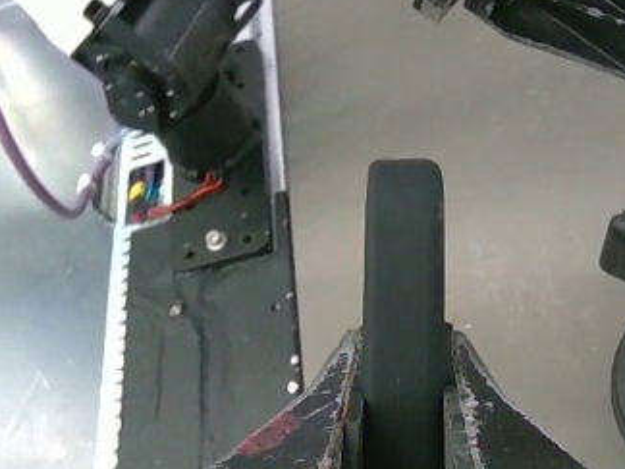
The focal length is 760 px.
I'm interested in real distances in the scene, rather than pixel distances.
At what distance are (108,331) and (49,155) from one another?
0.186 metres

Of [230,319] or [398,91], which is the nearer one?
[230,319]

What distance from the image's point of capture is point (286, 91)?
0.581 meters

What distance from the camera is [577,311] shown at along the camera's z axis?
0.406m

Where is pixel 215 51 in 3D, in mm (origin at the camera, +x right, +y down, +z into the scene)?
(-56, -109, 465)

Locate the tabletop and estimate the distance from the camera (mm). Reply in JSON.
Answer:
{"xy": [490, 124], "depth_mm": 496}

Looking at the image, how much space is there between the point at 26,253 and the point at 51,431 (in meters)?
0.147

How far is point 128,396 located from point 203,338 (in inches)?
2.20

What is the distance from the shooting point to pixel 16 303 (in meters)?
0.556

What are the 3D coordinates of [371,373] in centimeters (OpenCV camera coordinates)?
(0.8, 1.9, 10.6)

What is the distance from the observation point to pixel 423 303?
0.107 meters

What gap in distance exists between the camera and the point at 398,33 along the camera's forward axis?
57.1cm

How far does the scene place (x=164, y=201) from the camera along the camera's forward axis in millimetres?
556

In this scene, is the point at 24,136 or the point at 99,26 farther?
the point at 24,136

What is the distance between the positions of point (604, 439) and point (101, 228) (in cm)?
37.4

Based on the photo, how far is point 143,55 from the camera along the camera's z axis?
438 mm

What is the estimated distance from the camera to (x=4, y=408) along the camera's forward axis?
0.511 metres

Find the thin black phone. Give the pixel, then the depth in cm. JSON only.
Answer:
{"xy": [402, 240], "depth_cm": 11.0}

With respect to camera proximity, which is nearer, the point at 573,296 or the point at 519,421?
the point at 519,421
